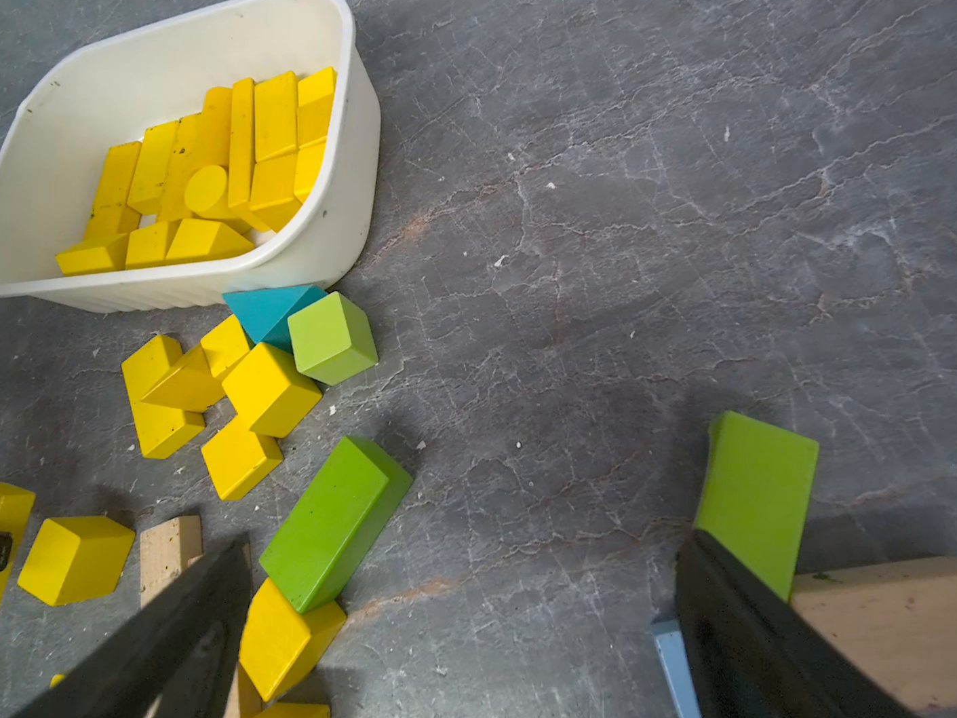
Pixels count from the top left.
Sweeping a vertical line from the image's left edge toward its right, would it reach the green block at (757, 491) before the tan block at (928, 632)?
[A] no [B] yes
B
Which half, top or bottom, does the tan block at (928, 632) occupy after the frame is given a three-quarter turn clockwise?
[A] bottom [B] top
B
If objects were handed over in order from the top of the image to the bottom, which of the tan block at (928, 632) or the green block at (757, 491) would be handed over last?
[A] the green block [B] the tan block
B
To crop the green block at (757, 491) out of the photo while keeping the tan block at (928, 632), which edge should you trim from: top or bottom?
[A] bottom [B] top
B
